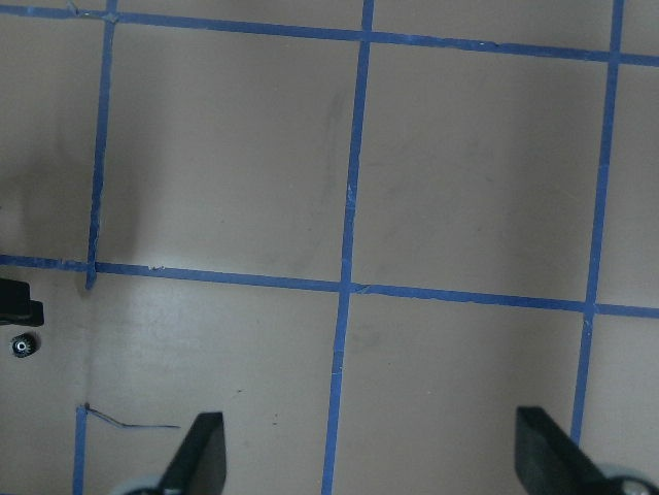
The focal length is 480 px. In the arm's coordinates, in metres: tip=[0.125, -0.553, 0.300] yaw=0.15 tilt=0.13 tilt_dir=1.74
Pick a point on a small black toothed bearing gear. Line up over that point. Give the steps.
Small black toothed bearing gear: at (24, 344)
Where the gripper would land: (346, 313)
Offset right in the picture ≈ -0.311 m
Offset up in the picture ≈ -0.022 m
Picture right, in the arm's axes = (cos(yaw), sin(yaw)) = (cos(0.15), sin(0.15)) = (0.989, 0.149)
Picture up, in the arm's axes = (-sin(yaw), cos(yaw)) = (-0.149, 0.989)
Move = offset right * picture right + offset up * picture up = -0.311 * (0.989, 0.149) + (-0.022) * (-0.149, 0.989) = (-0.304, -0.068) m
Target = tip + move = (0.125, -0.553) + (-0.304, -0.068) = (-0.179, -0.621) m
Distance to move = sqrt((-0.304)^2 + (-0.068)^2) = 0.312 m
Lined up before moving (within 0.02 m)? 0.312 >= 0.02, so no
